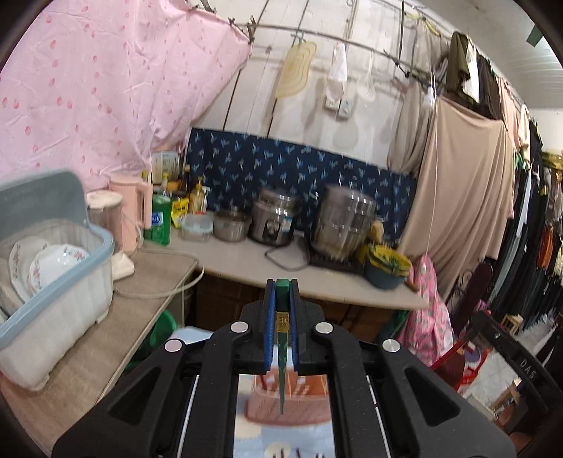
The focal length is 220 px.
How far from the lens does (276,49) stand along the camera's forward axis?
1.052 meters

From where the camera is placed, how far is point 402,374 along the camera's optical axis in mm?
50

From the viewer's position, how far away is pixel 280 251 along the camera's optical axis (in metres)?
1.042

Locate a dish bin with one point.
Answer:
(53, 274)

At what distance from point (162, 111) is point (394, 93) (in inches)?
56.77

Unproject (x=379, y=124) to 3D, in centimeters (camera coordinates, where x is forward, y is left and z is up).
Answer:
(122.0, -65.1, 69.6)

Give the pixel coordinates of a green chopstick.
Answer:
(282, 356)

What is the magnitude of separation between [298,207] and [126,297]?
2.869 feet

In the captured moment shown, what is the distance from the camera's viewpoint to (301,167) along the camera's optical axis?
3.937ft

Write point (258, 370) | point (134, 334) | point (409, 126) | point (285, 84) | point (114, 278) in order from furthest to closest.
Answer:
point (409, 126) > point (285, 84) > point (114, 278) > point (134, 334) > point (258, 370)

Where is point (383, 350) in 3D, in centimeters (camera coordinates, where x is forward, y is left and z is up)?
(6.3, -3.7, -4.4)

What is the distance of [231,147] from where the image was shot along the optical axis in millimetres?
1175

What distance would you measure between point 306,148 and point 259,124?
1.123 feet

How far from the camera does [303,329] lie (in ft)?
0.268

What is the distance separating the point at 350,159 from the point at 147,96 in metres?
1.103

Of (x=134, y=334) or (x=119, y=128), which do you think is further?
(x=119, y=128)

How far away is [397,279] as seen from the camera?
86.8 centimetres

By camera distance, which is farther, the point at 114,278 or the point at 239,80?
the point at 239,80

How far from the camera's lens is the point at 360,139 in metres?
1.254
